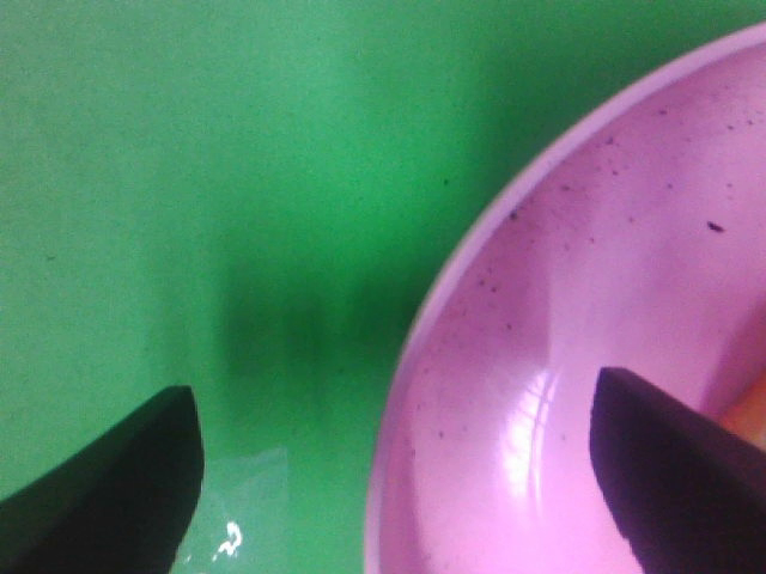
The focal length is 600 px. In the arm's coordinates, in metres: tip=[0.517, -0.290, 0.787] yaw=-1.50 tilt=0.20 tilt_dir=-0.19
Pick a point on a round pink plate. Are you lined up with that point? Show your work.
Round pink plate: at (599, 275)
Going straight down, the gripper lands at: (377, 379)
Offset right in the picture ≈ 0.050 m
Offset up in the picture ≈ 0.027 m
Picture right, in the arm's axes = (cos(yaw), sin(yaw)) = (cos(-1.50), sin(-1.50)) = (0.071, -0.997)
Picture up, in the arm's axes = (-sin(yaw), cos(yaw)) = (0.997, 0.071)
Move = offset right × picture right + offset up × picture up = 0.050 × (0.071, -0.997) + 0.027 × (0.997, 0.071) = (0.030, -0.048) m
Goal = tip + move = (0.517, -0.290) + (0.030, -0.048) = (0.547, -0.338) m
Distance to move = √(0.030² + (-0.048)²) = 0.057 m
Lined up (within 0.02 m)? 0.057 ≥ 0.02, so no
